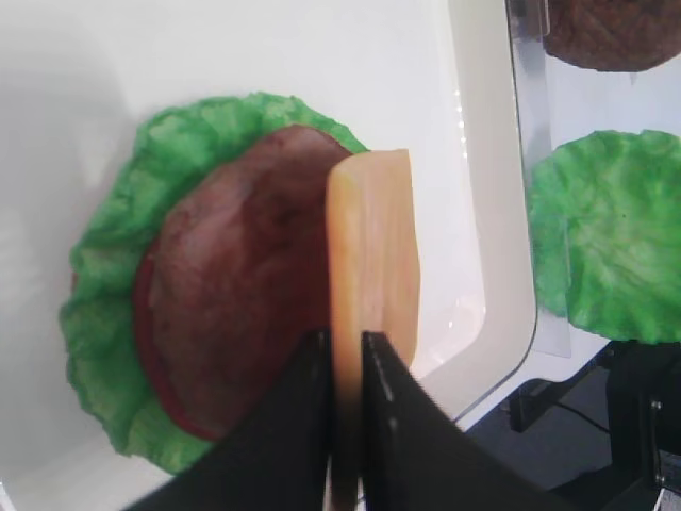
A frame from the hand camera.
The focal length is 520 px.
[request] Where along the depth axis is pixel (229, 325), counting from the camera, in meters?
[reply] Roughly 0.131 m.
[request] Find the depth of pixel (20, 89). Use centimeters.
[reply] Roughly 13.6 cm.
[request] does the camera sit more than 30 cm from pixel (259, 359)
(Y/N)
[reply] N.
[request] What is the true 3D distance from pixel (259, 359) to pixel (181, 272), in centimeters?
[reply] Roughly 3.2 cm.
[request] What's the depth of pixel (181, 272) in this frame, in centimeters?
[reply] Roughly 12.4 cm.
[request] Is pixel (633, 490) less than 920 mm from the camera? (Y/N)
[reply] Y.
